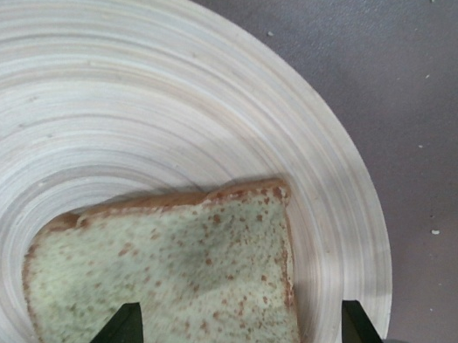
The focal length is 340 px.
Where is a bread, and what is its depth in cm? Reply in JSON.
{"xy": [204, 259], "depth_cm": 17.0}
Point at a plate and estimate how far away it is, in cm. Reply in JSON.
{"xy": [123, 91], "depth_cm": 14.9}
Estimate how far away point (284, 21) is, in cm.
17.6
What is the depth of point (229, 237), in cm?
16.7
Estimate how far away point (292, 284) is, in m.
0.174
